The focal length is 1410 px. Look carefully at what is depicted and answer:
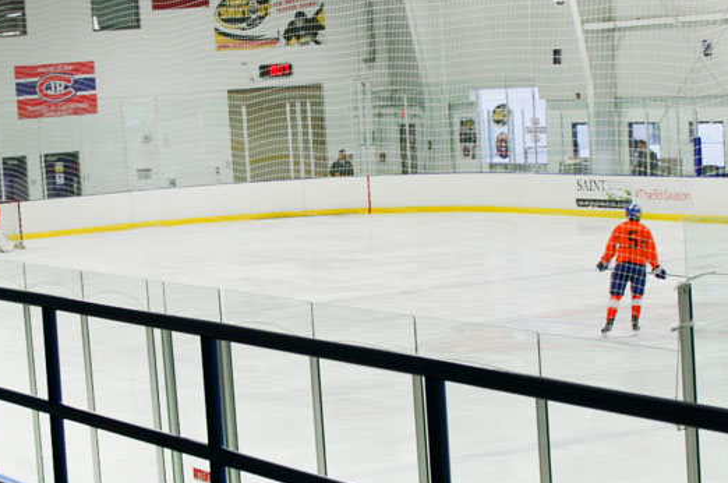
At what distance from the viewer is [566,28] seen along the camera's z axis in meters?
28.7

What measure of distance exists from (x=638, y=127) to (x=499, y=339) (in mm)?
21417

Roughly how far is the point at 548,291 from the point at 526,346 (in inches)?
517

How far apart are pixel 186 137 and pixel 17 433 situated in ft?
71.2

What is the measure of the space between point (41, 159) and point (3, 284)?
71.4ft

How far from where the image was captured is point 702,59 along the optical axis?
26.9 m

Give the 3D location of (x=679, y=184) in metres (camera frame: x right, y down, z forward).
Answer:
(5.84, -1.04, 25.97)

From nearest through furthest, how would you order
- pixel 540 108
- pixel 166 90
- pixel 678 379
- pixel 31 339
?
pixel 678 379, pixel 31 339, pixel 540 108, pixel 166 90

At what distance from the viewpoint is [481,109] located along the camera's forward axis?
30320mm

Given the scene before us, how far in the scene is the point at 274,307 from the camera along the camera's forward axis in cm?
782

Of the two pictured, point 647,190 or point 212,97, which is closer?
point 647,190

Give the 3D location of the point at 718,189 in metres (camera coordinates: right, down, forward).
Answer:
(6.34, -0.93, 25.07)

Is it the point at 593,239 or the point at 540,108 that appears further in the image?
the point at 540,108

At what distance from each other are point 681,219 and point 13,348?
17.7 m

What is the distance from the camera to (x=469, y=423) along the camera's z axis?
7211mm

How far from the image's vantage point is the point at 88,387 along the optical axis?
28.1 feet

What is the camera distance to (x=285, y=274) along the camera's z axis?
22674 mm

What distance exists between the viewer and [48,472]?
10.7 meters

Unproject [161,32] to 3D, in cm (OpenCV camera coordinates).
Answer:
(-496, -509, 3439)

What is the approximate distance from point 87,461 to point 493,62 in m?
20.4

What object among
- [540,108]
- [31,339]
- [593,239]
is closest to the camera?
[31,339]

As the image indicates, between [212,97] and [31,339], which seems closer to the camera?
[31,339]

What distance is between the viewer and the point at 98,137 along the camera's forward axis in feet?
106
